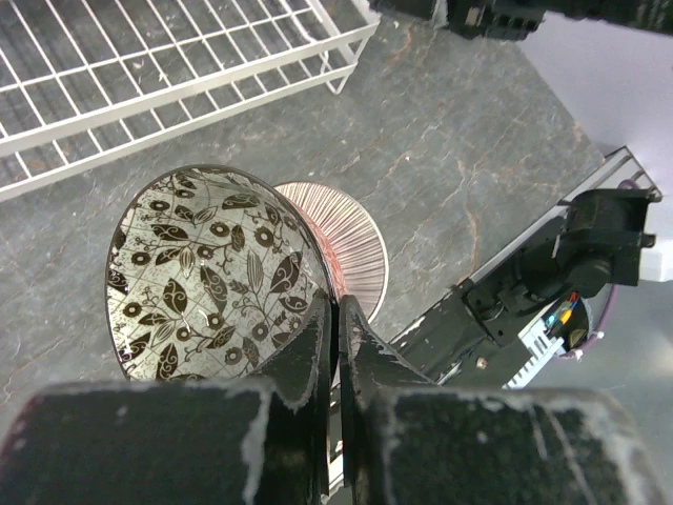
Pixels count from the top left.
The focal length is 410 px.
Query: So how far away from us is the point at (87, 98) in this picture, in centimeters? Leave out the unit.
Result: 38.1
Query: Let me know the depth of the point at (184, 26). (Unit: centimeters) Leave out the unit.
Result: 43.9
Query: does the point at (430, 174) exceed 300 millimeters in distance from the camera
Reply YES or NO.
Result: YES
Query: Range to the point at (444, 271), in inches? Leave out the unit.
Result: 17.8
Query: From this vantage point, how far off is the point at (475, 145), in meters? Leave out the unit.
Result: 0.527
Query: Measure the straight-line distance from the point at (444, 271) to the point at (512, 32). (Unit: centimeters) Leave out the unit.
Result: 24.3
